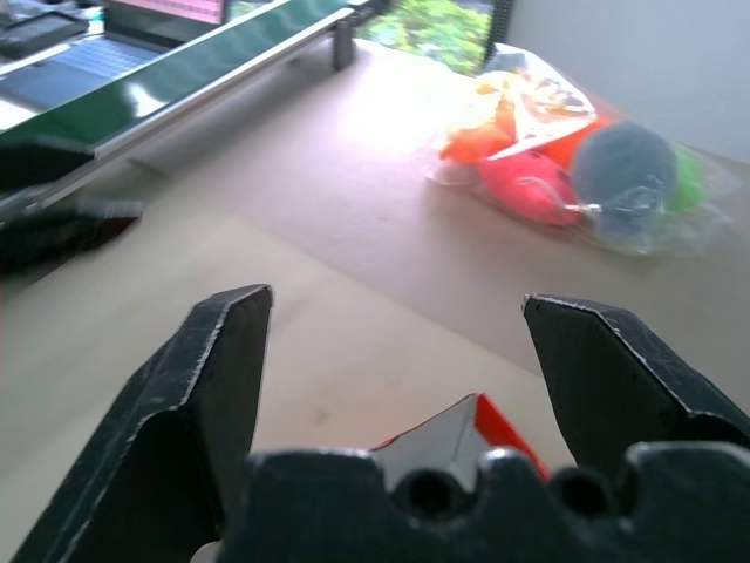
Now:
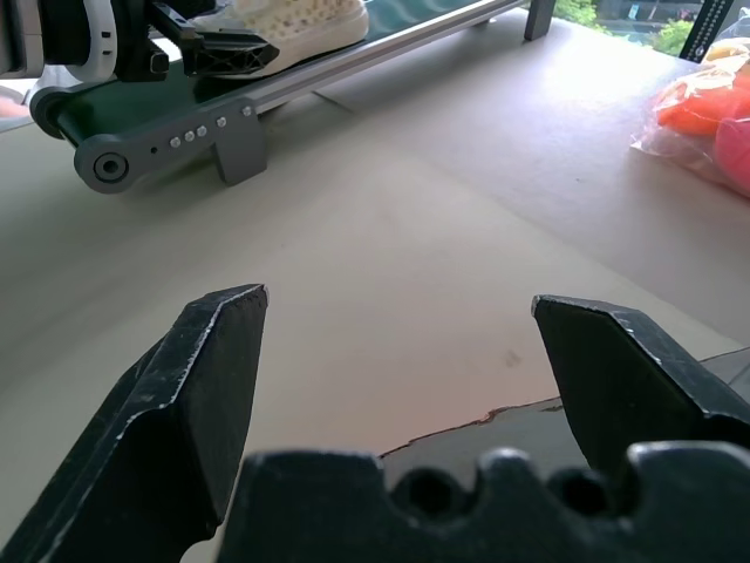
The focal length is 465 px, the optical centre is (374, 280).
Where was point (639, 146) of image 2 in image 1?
[431, 176]
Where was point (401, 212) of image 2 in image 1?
[217, 281]
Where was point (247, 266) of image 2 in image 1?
[61, 371]
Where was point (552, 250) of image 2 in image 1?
[357, 296]
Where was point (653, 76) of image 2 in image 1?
[445, 100]
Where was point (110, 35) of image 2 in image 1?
out of view
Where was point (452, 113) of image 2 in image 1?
[265, 161]
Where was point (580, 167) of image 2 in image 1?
[382, 204]
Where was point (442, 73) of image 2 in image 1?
[253, 116]
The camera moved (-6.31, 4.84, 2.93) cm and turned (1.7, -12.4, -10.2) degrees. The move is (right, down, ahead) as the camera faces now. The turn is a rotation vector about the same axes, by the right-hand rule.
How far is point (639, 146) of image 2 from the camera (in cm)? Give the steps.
Match in image 1: (431, 176)
Lens distortion: small
With the camera's turn undone = (431, 176) rotated by (-1.7, 12.4, 10.2) degrees = (554, 207)
Parallax in x = 554 - 639 = -85 px
Pixels from centre = 554 - 374 = 180 px
Depth = (focal length * move right - pixels from centre * move ahead) / parallax = (465 * (-6.31) - 180 * 2.93) / (-85) = (-2934.15 - 527.4) / (-85) = -3461.55 / (-85) = 40.7 cm
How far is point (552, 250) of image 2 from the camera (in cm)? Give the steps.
Match in image 1: (357, 296)
Lens distortion: small
With the camera's turn undone = (357, 296) rotated by (-1.7, 12.4, 10.2) degrees = (454, 316)
Parallax in x = 454 - 552 = -98 px
Pixels from centre = 454 - 374 = 80 px
Depth = (focal length * move right - pixels from centre * move ahead) / parallax = (465 * (-6.31) - 80 * 2.93) / (-98) = (-2934.15 - 234.4) / (-98) = -3168.55 / (-98) = 32.3 cm
